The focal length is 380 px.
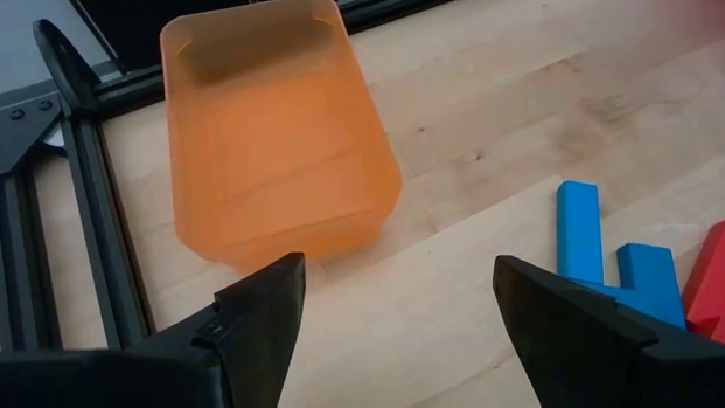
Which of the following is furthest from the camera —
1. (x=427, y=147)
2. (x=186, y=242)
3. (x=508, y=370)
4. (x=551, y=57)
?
(x=551, y=57)

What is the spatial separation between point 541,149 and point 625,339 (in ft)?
0.900

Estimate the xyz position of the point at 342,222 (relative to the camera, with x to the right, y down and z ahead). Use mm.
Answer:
(-12, 11, 222)

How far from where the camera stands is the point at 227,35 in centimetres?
29.4

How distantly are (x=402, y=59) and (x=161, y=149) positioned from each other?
0.221 meters

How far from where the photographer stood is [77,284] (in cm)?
25.6

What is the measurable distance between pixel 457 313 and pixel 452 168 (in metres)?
0.111

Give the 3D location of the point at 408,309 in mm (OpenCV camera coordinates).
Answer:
(30, 70, 250)

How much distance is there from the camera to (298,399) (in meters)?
0.226

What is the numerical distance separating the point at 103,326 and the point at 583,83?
1.367 feet

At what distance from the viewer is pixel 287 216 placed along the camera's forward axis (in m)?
0.277

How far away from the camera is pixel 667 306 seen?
0.237m

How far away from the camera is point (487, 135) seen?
311 mm

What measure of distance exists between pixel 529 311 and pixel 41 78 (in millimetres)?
429

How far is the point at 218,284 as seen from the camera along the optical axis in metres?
0.257

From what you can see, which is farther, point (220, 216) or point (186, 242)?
point (220, 216)

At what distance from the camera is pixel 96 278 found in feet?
0.807

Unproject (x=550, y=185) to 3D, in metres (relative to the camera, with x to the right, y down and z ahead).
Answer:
(0.146, -0.014, 0.291)

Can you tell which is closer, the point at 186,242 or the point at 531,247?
the point at 186,242

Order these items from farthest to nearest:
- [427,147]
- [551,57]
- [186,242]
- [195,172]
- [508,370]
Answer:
[551,57]
[427,147]
[195,172]
[508,370]
[186,242]

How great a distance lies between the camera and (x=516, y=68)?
0.344m

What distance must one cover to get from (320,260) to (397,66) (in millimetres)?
192

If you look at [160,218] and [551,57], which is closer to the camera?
[160,218]
